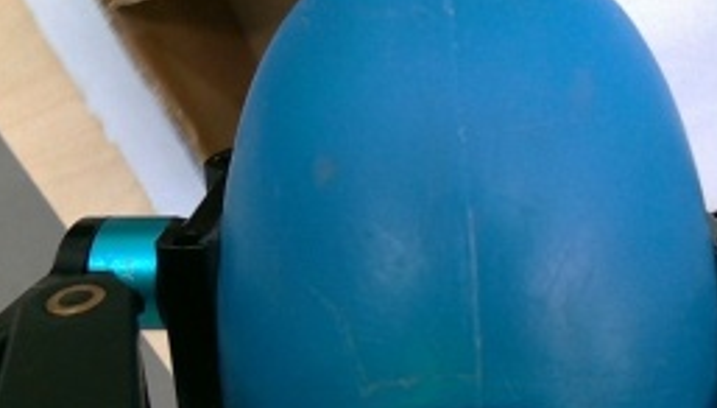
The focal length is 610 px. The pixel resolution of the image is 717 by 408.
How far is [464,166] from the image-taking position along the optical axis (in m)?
0.067

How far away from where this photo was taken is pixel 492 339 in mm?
62

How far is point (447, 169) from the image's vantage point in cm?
6.7

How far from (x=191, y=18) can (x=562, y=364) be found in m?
0.299

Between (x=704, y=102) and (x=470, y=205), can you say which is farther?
(x=704, y=102)

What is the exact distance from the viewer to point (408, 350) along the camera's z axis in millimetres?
63

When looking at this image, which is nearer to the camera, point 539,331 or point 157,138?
point 539,331

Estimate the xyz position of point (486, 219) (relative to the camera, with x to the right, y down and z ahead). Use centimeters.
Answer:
(1.4, 0.2, 6.5)

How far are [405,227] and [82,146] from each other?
0.442m

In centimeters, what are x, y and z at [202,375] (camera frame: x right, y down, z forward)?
(-2.2, 2.5, 8.9)

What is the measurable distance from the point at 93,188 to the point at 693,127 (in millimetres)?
439

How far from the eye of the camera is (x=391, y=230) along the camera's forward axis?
6.6 centimetres

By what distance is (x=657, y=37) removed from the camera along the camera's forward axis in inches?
15.30

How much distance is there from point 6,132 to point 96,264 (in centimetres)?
43.5

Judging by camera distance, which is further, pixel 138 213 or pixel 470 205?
pixel 138 213

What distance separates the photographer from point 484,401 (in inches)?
2.41

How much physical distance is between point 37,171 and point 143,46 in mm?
265

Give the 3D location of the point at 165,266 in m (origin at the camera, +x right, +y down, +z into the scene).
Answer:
(-0.026, 0.008, 0.082)

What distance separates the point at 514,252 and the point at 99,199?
1.496 ft

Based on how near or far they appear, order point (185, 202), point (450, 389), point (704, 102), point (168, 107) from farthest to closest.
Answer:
point (185, 202) > point (704, 102) > point (168, 107) > point (450, 389)

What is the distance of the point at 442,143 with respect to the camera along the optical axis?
67mm

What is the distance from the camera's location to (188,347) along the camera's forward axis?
0.286 ft

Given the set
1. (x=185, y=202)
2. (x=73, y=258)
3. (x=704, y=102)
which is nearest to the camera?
(x=73, y=258)
